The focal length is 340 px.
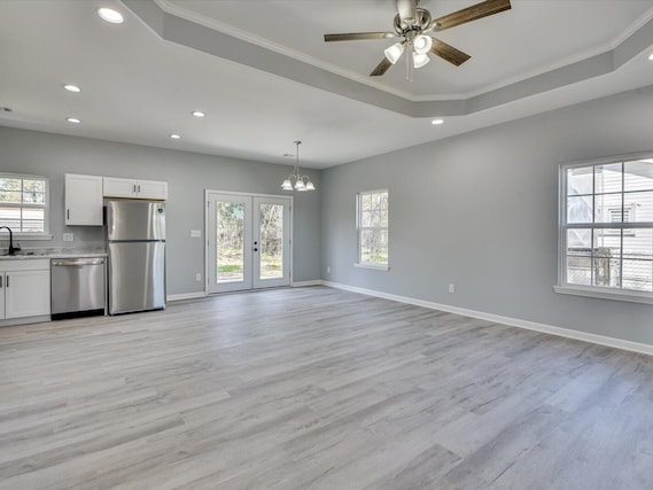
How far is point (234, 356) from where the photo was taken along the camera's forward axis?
3.37 m

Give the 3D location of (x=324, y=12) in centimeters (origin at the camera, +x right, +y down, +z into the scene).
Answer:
(-2, -181, 262)

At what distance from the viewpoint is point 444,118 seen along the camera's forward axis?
4.36 meters

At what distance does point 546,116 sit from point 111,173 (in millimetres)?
6430

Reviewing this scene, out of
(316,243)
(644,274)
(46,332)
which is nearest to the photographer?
(644,274)

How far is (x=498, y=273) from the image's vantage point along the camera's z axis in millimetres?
4646

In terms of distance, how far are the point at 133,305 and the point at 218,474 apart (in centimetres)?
417

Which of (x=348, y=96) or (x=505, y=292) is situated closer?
(x=348, y=96)

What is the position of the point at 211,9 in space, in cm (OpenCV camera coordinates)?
(-89, -183, 263)

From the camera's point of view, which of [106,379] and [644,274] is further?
[644,274]

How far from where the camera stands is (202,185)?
643 centimetres

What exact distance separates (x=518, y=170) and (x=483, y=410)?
130 inches

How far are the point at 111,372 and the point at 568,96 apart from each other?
5.35m

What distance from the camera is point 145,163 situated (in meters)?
5.86

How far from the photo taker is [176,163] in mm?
6152

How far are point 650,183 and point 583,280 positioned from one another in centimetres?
121

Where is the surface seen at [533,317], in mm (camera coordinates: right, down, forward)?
(2651, 927, 4283)

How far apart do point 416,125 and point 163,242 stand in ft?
13.9

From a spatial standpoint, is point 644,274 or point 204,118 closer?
point 644,274

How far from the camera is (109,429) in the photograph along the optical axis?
2125mm

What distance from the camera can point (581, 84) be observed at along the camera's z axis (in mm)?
3343

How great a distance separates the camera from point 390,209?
624 centimetres

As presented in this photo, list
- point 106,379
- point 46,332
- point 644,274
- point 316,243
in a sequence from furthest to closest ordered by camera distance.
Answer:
point 316,243 > point 46,332 > point 644,274 > point 106,379
